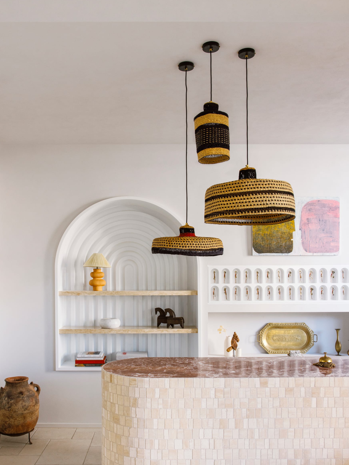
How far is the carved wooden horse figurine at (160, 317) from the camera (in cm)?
463.7
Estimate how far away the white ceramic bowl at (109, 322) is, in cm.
452.0
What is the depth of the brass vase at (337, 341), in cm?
469.5
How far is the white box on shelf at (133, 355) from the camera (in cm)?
464.1
